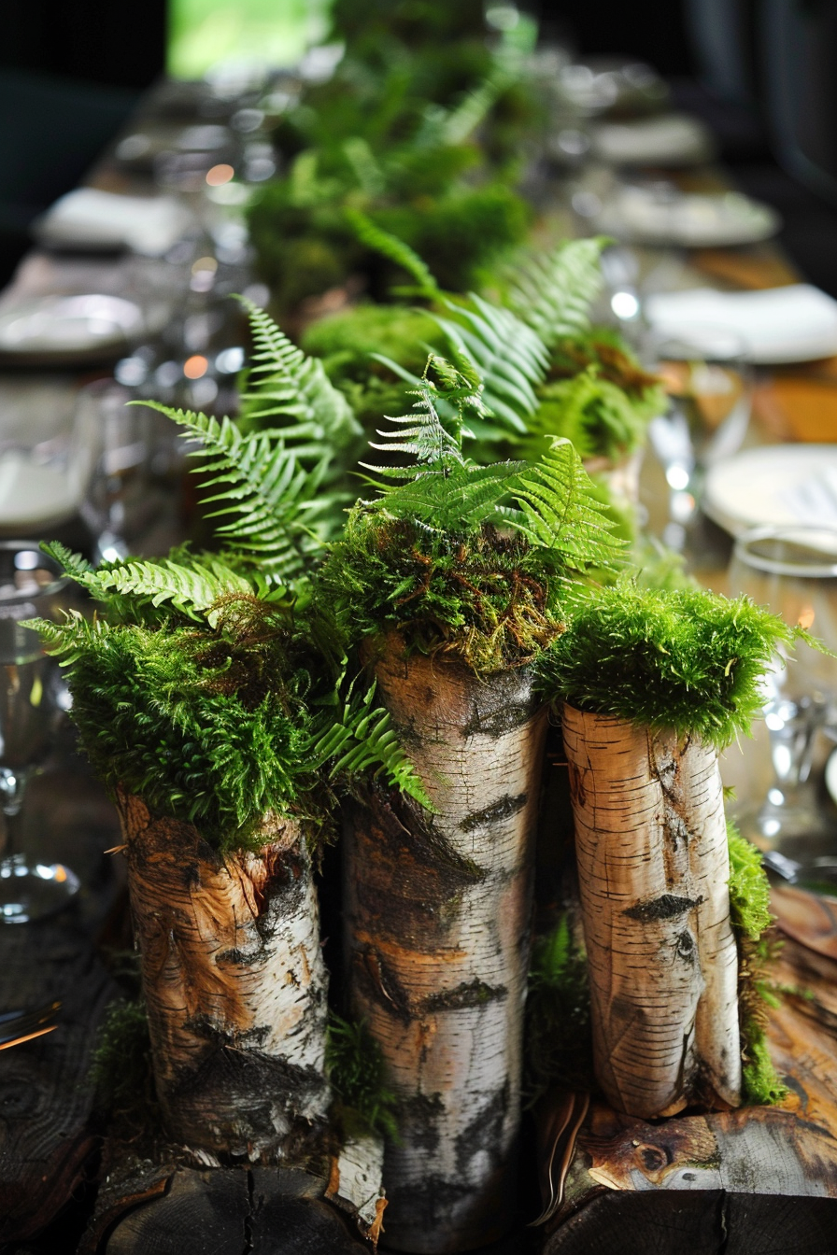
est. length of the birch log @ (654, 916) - 0.2 m
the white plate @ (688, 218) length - 0.2 m
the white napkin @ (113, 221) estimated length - 0.2 m
